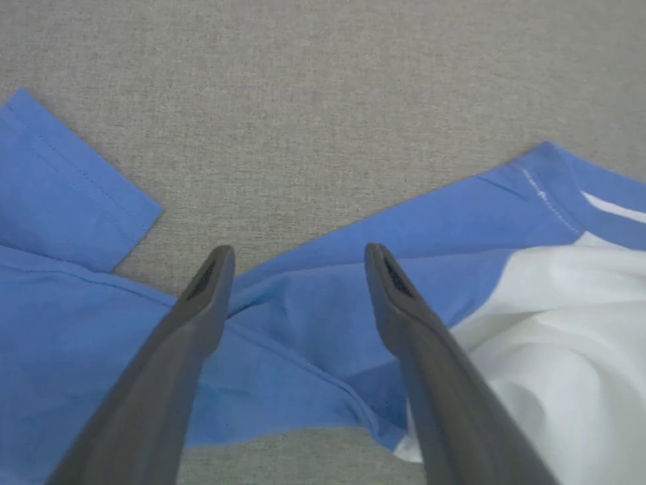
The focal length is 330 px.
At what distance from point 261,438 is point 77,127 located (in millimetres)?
173

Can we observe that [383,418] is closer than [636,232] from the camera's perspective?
Yes

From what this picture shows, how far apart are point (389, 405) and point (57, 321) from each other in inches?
5.97

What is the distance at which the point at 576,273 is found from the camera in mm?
167

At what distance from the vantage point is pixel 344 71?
0.175m

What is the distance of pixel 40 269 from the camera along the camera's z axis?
0.431 ft

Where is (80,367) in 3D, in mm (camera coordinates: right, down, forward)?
(-105, 54, 133)

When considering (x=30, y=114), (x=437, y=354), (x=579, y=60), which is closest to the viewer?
(x=437, y=354)

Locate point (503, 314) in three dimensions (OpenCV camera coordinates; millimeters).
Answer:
(83, 33, 163)

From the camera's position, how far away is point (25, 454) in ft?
0.410

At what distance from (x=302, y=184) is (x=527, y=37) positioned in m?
0.164

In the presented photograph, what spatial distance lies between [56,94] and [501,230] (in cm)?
23.6

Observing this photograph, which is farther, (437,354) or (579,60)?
(579,60)

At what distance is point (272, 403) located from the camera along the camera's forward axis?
5.70 inches

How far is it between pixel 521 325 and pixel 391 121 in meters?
0.114

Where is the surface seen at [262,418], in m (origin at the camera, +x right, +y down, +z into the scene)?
(-0.026, 0.076, 0.144)

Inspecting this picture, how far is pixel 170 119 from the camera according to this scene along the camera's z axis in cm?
15.7

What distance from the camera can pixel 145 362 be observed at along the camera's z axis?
6.4cm

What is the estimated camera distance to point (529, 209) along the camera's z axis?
0.581 feet

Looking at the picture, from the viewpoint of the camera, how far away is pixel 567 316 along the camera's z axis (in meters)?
0.163

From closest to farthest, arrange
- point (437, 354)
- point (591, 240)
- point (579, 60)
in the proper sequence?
point (437, 354) < point (591, 240) < point (579, 60)

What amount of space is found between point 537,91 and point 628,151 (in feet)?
0.203
